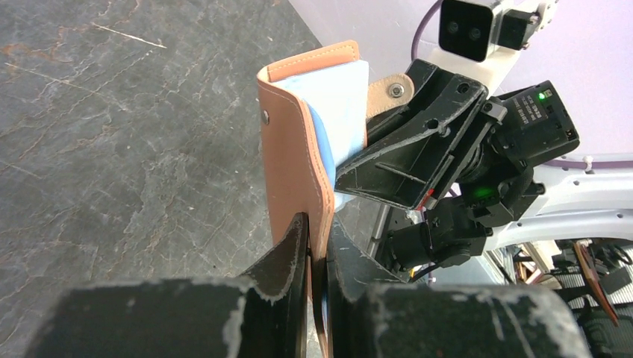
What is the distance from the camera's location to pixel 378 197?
0.224 m

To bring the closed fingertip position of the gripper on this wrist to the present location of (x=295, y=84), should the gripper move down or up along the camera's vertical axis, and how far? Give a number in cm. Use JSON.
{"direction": "up", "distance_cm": 6.3}

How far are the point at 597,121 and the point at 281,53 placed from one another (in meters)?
0.591

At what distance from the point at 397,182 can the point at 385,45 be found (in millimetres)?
494

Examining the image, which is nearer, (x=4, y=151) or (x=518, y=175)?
(x=4, y=151)

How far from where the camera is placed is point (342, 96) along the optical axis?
173 mm

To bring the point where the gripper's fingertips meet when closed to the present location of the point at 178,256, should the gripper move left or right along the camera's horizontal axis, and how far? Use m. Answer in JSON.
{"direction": "left", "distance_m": 0.121}

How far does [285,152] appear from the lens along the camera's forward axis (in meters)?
0.135

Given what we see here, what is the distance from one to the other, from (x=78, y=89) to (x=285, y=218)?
0.783 feet

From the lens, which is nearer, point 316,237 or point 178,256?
point 316,237

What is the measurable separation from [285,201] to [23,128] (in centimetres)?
22.0

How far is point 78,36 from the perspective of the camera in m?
0.285

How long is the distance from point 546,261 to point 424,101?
1.356 meters

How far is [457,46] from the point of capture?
0.784ft

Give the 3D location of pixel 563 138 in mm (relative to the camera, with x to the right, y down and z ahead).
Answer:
(204, -35, 269)

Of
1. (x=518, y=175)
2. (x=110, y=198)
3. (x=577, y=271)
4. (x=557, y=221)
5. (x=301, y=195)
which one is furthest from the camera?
(x=577, y=271)

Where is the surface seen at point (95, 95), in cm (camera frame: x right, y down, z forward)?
(-19.6, -7.3, 27.7)

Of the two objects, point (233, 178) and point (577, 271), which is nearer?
point (233, 178)

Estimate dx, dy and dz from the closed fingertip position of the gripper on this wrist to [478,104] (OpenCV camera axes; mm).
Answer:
(109, -70, 70)

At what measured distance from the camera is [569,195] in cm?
34.4

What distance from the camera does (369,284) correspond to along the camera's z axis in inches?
2.83

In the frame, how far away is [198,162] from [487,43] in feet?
0.897

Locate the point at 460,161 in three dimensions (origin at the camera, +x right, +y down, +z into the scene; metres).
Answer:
(0.101, -0.013, 0.234)

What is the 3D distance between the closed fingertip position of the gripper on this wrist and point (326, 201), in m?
0.042

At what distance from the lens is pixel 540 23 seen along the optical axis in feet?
0.725

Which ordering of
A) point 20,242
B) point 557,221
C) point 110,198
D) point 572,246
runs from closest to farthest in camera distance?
point 20,242, point 110,198, point 557,221, point 572,246

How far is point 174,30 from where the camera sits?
0.371 metres
